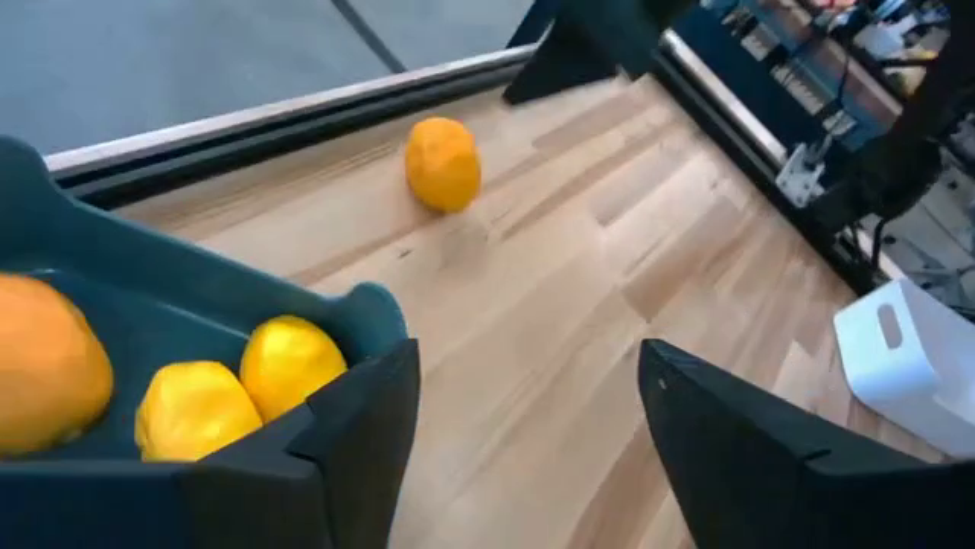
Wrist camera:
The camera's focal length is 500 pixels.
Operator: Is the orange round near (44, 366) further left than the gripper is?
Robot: Yes
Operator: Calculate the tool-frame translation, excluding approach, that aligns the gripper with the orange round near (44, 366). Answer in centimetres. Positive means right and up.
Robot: (-18.4, -4.2)
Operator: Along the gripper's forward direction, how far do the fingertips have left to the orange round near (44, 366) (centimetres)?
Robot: 7.0
